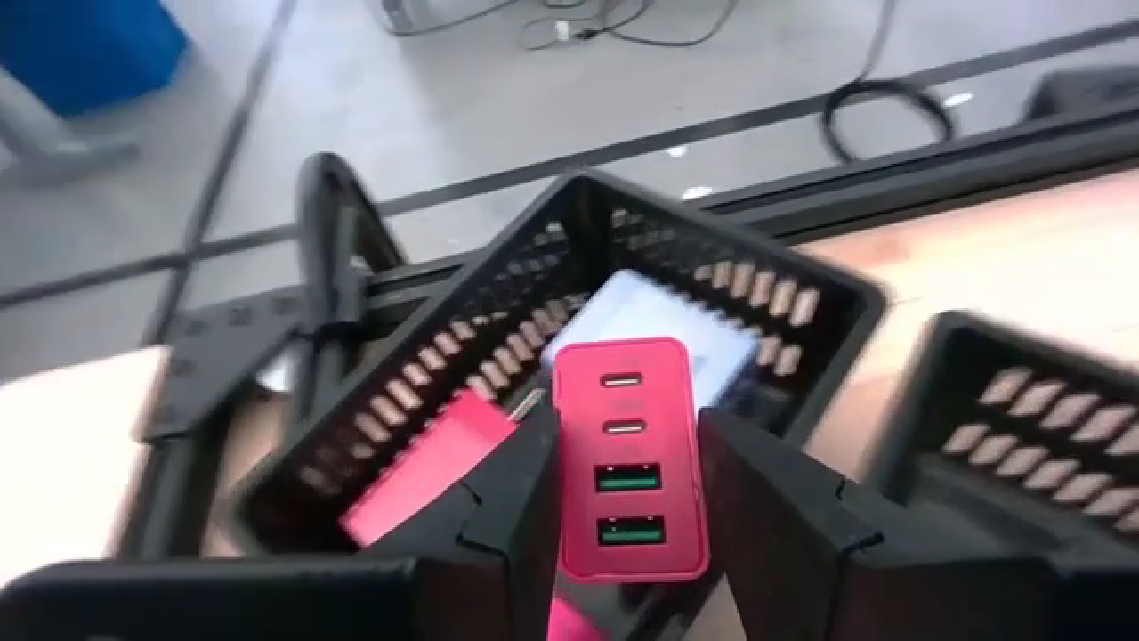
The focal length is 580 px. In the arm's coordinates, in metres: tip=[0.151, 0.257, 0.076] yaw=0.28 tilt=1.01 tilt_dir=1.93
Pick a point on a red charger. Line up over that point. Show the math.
Red charger: pixel (625, 458)
Where the gripper would land: (627, 426)
Gap right in the picture ~ -0.001 m
Gap up in the picture ~ -0.009 m
Picture right, in the arm's axes = (cos(yaw), sin(yaw)) = (cos(0.28), sin(0.28)) = (0.961, 0.276)
Picture up, in the arm's axes = (-sin(yaw), cos(yaw)) = (-0.276, 0.961)
Move = gap right * picture right + gap up * picture up = -0.001 * (0.961, 0.276) + (-0.009) * (-0.276, 0.961) = (0.002, -0.009) m
Target = tip + move = (0.151, 0.257) + (0.002, -0.009) = (0.153, 0.248) m
Distance to move = sqrt(0.002**2 + (-0.009)**2) = 0.009 m
Already lined up (within 0.02 m)? 0.009 < 0.02, so yes
